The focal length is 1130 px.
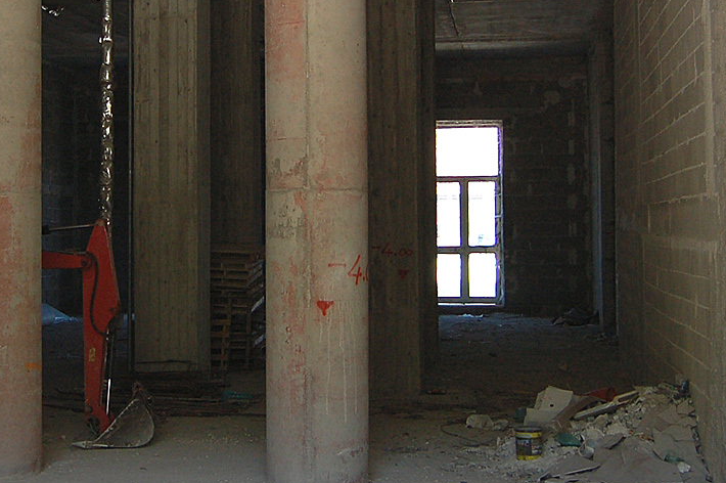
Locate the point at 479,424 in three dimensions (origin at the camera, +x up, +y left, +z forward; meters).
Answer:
(-1.49, -0.93, 9.71)

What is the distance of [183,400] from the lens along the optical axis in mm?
11048

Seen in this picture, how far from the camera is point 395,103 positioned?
480 inches

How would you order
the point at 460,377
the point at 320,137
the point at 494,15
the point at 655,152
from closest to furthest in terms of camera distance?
the point at 320,137 → the point at 655,152 → the point at 460,377 → the point at 494,15

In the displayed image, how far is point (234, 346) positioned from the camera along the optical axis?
1360 cm

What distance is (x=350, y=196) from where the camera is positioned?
7503 millimetres

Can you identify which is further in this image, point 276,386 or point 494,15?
point 494,15

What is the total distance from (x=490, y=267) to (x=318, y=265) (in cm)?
1499

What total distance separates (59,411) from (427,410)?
3.38 meters

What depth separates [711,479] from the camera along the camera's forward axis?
771 cm

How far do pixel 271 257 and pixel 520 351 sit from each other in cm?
884

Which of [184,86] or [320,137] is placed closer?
[320,137]

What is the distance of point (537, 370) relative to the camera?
13781mm

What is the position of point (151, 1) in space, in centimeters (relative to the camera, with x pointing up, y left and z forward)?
(267, 234, 1229)

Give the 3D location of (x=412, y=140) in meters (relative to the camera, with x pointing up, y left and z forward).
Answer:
(1.10, -0.53, 12.40)

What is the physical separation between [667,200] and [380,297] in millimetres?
3352

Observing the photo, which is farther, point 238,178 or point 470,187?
point 470,187

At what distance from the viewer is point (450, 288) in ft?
73.2

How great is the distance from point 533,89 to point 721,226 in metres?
14.6

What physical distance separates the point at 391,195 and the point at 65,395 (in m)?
4.03

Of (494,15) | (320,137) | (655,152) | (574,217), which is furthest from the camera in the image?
(574,217)

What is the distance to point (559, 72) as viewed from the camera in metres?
21.5

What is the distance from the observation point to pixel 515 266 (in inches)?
854
